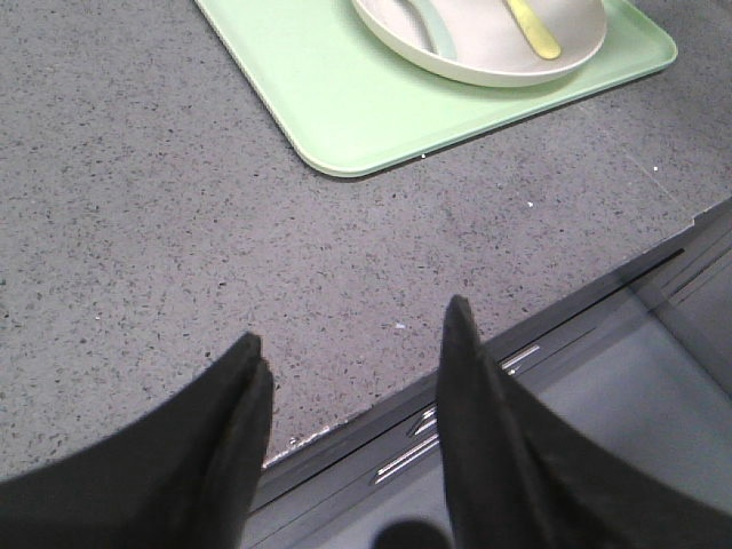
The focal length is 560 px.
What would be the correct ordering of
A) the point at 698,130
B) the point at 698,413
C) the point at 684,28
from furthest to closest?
the point at 698,413 → the point at 684,28 → the point at 698,130

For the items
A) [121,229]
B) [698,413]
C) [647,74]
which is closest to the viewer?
[121,229]

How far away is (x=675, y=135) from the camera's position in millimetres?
450

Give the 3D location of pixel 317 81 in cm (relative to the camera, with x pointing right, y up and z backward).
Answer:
(-3.6, 12.2, -41.1)

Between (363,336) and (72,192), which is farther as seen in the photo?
(72,192)

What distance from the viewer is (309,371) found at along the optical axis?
0.29 meters

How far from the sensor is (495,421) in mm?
90

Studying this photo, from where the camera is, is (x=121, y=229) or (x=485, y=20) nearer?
(x=121, y=229)

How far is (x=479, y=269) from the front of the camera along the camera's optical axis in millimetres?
346

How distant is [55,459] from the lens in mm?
247

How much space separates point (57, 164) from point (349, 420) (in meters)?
0.23

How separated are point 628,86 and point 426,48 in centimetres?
17.6

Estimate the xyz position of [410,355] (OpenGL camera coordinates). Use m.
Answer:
(0.023, -0.058, -0.306)

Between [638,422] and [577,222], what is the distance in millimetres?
806

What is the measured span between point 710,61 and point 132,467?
1.964 ft

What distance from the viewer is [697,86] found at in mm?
493

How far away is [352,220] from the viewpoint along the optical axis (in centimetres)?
35.0

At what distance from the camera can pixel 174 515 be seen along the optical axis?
7.0 centimetres

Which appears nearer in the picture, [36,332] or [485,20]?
[36,332]

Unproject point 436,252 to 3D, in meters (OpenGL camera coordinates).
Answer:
(0.043, -0.002, -0.347)

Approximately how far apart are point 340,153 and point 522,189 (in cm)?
12.8

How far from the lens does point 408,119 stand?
0.41 metres

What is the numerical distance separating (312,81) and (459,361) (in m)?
0.34
